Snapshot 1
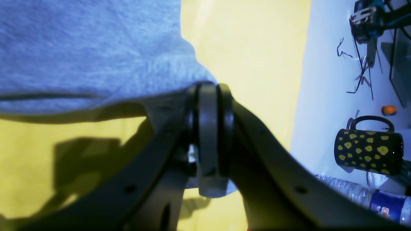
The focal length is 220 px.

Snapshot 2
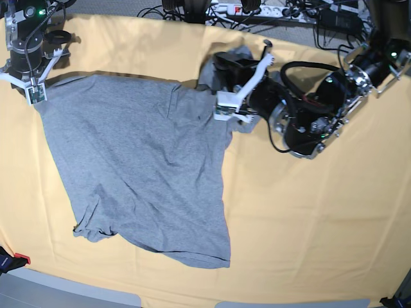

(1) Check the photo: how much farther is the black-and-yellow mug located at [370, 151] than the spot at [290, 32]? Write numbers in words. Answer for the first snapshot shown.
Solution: Three inches
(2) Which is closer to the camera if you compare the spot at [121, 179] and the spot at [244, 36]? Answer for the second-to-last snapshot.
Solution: The spot at [121, 179]
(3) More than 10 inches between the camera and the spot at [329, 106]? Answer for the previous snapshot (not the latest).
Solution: Yes
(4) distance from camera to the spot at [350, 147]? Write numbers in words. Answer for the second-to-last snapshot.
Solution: Seventeen inches
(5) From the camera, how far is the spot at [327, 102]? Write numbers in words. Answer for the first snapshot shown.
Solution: Seventeen inches
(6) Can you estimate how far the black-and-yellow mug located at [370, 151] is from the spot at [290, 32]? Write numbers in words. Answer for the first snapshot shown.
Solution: Eleven inches
